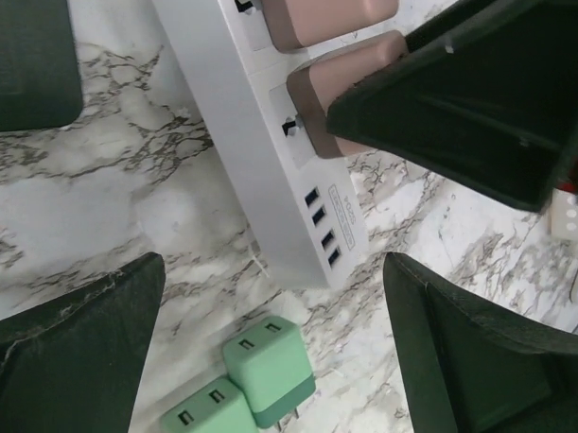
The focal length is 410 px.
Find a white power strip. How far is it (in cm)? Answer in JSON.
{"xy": [295, 192], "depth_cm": 16.9}
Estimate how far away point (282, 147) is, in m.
0.17
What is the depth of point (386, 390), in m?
0.32
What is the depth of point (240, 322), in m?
0.23
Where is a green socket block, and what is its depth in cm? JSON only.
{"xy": [267, 362], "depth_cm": 21.4}
